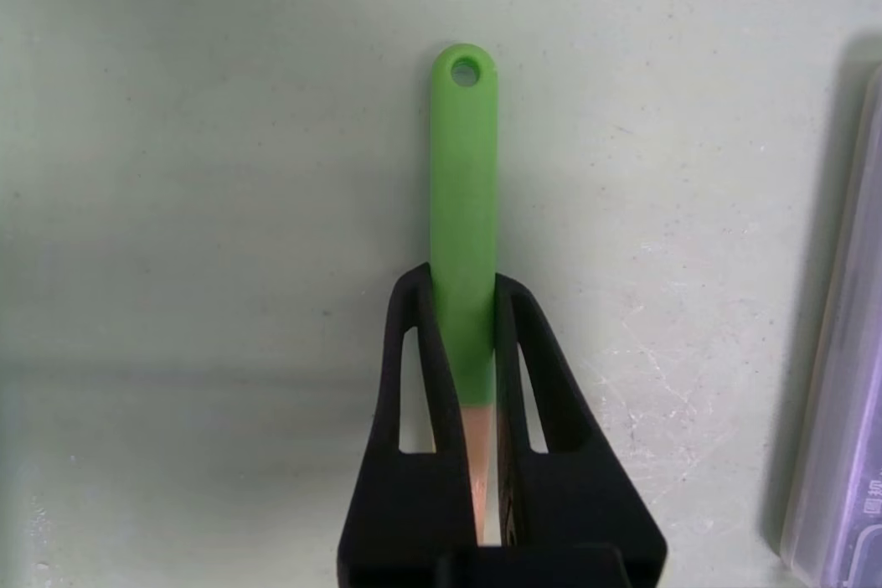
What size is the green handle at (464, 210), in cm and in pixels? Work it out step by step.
True size ≈ 7.6 cm
Opposite edges: (464, 44), (464, 404)
Size in pixels = 404 - 44 = 360 px
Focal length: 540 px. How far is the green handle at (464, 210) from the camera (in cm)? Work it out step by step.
Distance = focal length * true size / size in pixels = 540 * 7.6 / 360 = 11.4 cm
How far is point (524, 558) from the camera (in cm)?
6.3
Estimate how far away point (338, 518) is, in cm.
13.7
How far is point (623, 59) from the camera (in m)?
0.119
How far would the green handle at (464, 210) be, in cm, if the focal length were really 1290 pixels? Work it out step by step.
Distance = focal length * true size / size in pixels = 1290 * 7.6 / 360 = 27.2 cm
